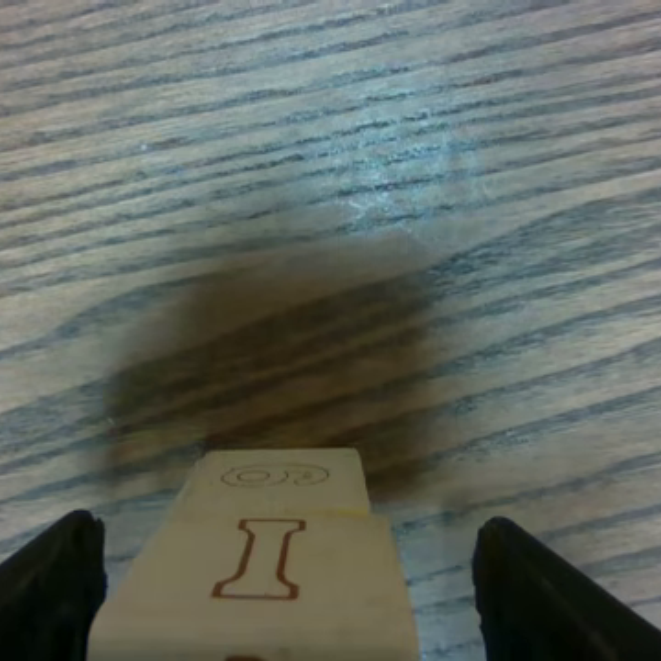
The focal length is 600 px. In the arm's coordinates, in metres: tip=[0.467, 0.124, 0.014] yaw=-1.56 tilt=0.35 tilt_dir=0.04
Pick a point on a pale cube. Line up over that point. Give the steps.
Pale cube: at (263, 579)
Going straight down, the gripper lands at: (303, 502)
Offset right in the picture ≈ -0.004 m
Offset up in the picture ≈ 0.010 m, ignoring height (the point only appears below the landing spot because of the viewpoint)
Picture right, in the arm's axes = (cos(yaw), sin(yaw)) = (cos(-1.56), sin(-1.56)) = (0.011, -1.000)
Picture up, in the arm's axes = (-sin(yaw), cos(yaw)) = (1.000, 0.011)
Move = offset right × picture right + offset up × picture up = -0.004 × (0.011, -1.000) + 0.010 × (1.000, 0.011) = (0.010, 0.004) m
New position = tip + move = (0.467, 0.124) + (0.010, 0.004) = (0.477, 0.128) m
Length of the move = √(0.010² + 0.004²) = 0.011 m
Lined up to begin with (within 0.02 m)? 0.011 < 0.02, so yes
